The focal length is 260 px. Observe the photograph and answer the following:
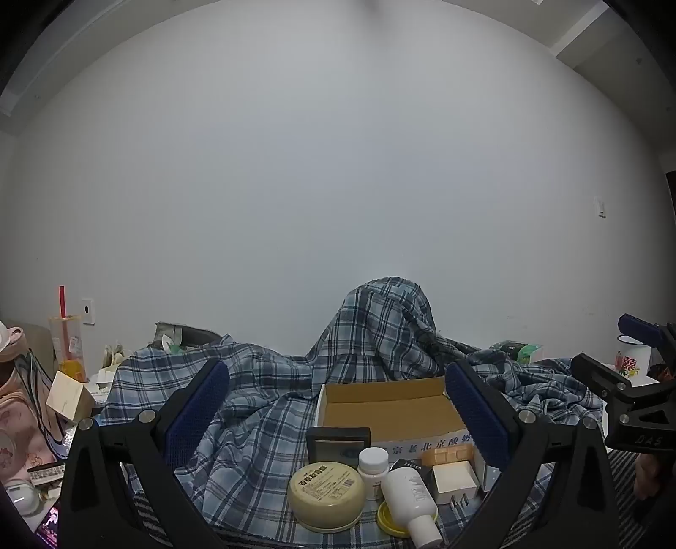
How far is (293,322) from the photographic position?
63.2 cm

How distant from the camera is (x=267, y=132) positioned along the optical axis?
2.030 ft

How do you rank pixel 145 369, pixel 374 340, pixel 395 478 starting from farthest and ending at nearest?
1. pixel 374 340
2. pixel 145 369
3. pixel 395 478

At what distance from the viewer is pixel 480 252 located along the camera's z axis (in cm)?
65.4

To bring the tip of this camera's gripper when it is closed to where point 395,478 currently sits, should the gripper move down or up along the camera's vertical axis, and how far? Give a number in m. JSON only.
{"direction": "down", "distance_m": 0.144}

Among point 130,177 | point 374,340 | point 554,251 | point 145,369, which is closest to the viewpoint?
point 145,369

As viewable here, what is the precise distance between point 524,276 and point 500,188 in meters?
0.286

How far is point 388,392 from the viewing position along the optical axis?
0.448 meters

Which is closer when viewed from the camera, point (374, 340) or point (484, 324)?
point (374, 340)

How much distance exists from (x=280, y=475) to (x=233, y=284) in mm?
484

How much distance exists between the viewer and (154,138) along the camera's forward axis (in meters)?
0.598

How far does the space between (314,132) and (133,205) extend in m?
0.604

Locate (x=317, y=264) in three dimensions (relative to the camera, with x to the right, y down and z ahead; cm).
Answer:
(-5.1, -4.9, 63.4)

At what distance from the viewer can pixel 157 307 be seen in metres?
0.612

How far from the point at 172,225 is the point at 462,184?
0.832 m

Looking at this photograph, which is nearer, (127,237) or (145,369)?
(145,369)

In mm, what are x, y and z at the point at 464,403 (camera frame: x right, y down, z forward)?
(50, 47, 86)

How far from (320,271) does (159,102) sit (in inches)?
34.23

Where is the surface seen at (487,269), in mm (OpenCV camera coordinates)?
(428, -45, 657)

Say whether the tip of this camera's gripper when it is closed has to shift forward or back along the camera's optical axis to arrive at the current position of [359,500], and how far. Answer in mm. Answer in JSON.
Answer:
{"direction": "forward", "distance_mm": 40}

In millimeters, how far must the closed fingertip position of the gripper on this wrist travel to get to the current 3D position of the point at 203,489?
242

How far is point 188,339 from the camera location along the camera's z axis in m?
0.545

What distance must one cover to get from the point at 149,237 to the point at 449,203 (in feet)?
2.840

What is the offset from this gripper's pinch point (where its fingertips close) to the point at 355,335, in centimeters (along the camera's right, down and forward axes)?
(3.2, 6.0, 34.8)

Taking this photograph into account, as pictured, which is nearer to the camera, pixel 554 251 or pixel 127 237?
pixel 127 237

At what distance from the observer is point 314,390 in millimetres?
440

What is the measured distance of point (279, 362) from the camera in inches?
19.34
